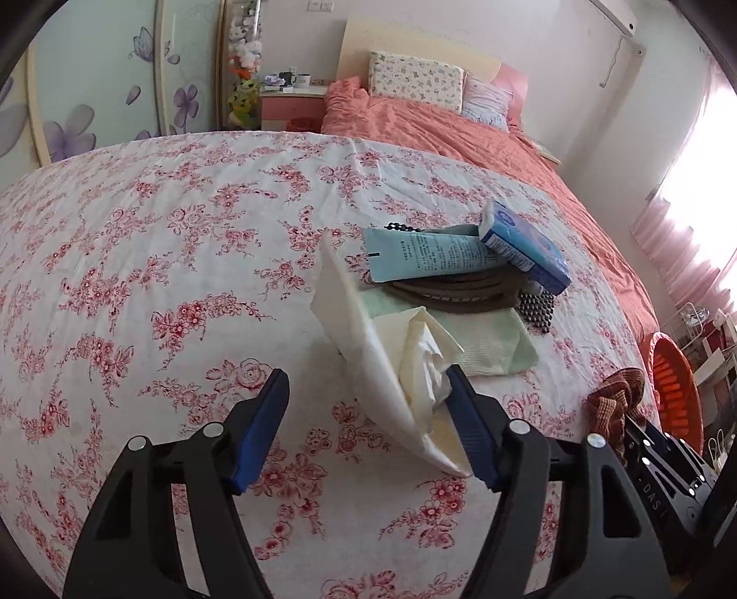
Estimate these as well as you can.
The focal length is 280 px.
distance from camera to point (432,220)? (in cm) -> 24.7
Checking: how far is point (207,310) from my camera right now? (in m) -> 0.150
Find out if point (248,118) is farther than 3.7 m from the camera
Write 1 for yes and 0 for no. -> 0
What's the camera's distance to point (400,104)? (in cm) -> 140.2
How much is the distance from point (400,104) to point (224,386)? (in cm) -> 178.5
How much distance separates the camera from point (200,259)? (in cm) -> 17.1
